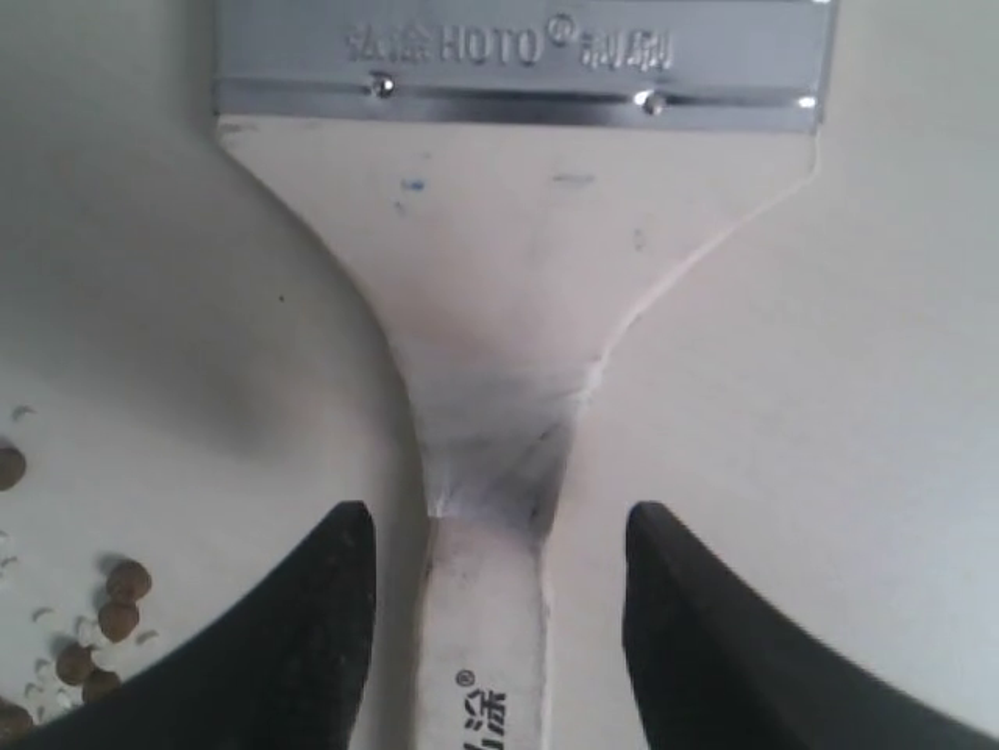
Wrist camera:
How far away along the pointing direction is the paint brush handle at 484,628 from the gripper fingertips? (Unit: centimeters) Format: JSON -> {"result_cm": 1.1}
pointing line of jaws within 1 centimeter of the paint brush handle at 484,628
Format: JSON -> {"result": false}
